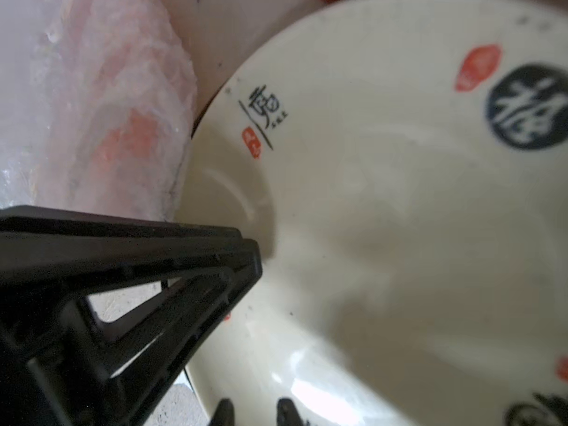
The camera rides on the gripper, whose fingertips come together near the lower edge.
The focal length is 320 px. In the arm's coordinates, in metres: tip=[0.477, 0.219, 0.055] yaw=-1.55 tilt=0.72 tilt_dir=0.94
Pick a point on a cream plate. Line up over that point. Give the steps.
Cream plate: at (412, 250)
Where the gripper would land: (295, 381)
Error right in the picture ≈ 0.038 m
Error up in the picture ≈ 0.048 m
Picture right, in the arm's axes = (cos(yaw), sin(yaw)) = (cos(-1.55), sin(-1.55)) = (0.021, -1.000)
Picture up, in the arm's axes = (-sin(yaw), cos(yaw)) = (1.000, 0.021)
Move = error right × picture right + error up × picture up = 0.038 × (0.021, -1.000) + 0.048 × (1.000, 0.021) = (0.049, -0.037) m
Goal = tip + move = (0.477, 0.219) + (0.049, -0.037) = (0.526, 0.182) m
Distance to move = √(0.049² + (-0.037)²) = 0.061 m
Lined up before the move (within 0.02 m)? 0.061 ≥ 0.02, so no
